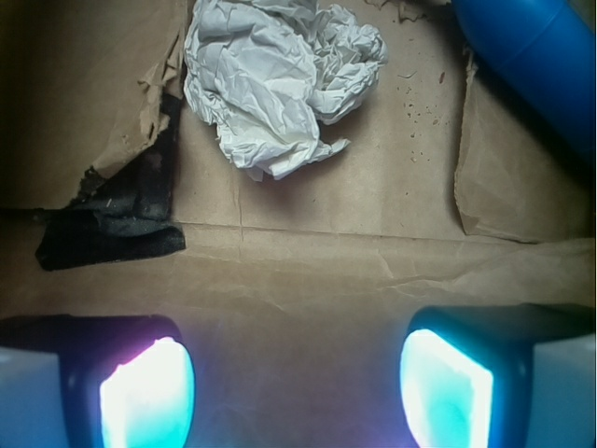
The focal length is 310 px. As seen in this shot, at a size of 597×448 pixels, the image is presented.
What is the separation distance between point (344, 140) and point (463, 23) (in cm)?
5.8

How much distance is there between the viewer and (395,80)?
11.0cm

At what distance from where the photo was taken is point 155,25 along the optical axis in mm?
105

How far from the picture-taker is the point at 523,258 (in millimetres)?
110

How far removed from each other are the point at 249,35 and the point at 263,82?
0.015 metres

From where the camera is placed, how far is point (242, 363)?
105 mm

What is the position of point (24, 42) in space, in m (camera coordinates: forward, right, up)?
(0.104, -0.099, 0.071)

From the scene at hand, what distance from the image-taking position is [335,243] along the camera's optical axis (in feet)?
0.358

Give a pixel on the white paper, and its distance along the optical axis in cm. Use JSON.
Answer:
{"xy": [276, 81], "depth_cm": 7.9}

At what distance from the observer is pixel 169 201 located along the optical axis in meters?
0.106

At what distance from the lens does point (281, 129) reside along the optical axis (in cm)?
7.6

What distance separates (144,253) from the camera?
106 mm

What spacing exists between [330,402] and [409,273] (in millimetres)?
53

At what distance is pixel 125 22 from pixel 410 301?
14.4 centimetres

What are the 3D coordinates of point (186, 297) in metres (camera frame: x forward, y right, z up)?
(0.106, -0.034, -0.024)
